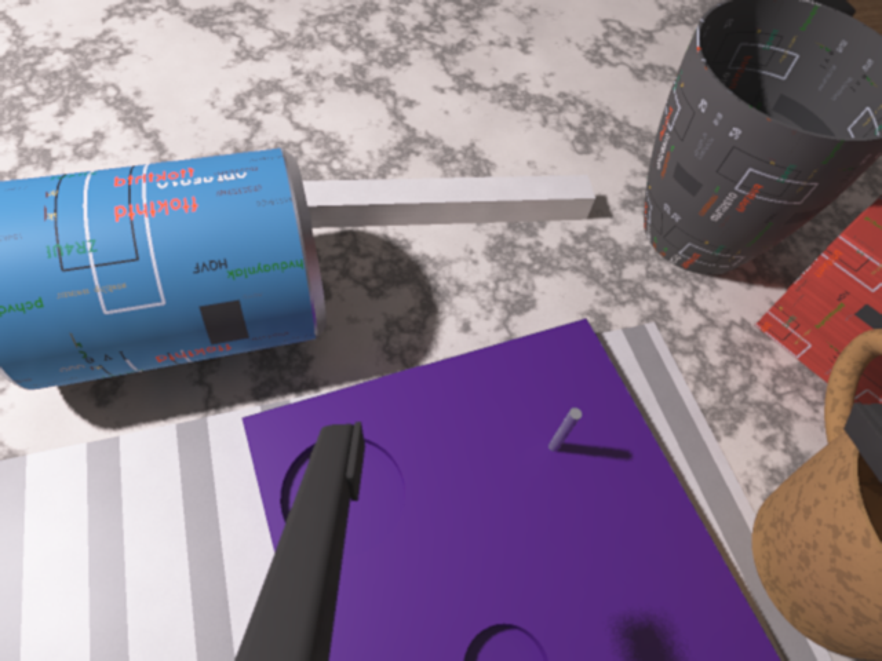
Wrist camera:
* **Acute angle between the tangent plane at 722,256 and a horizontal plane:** 75°
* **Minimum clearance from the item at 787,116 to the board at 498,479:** 5.9 cm
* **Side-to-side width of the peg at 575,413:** 0.4 cm
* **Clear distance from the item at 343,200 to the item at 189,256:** 0.8 cm
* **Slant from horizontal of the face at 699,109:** 88°
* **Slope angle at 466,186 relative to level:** 0°
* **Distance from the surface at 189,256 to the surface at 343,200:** 10.0 cm
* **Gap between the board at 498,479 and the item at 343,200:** 6.5 cm
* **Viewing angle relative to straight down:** 32°
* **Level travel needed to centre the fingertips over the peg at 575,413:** 4.5 cm
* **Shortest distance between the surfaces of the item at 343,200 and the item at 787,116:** 2.3 cm
